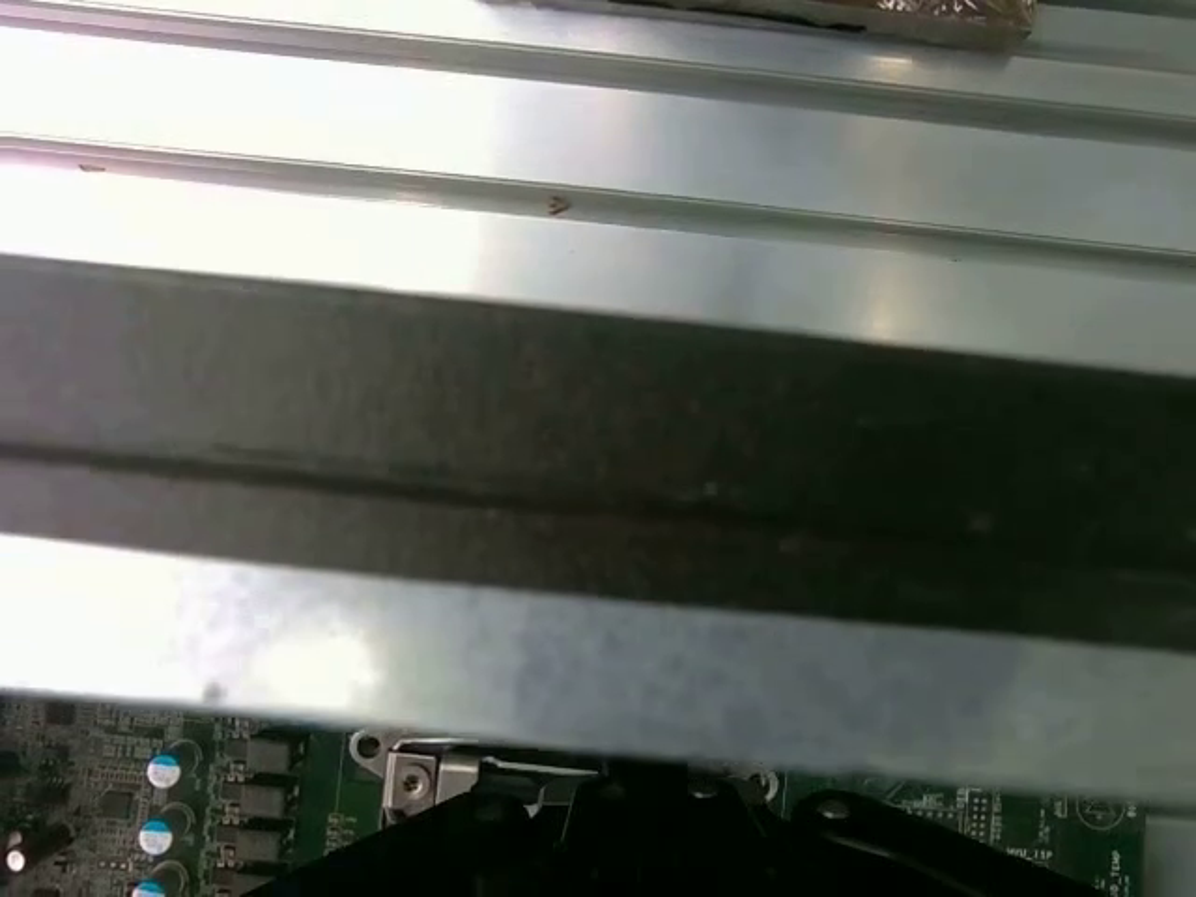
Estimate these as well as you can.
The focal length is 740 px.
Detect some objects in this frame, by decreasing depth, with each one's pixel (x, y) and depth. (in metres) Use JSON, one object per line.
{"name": "green circuit board", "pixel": [1097, 843], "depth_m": 0.179}
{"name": "green circuit board", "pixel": [262, 800], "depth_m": 0.170}

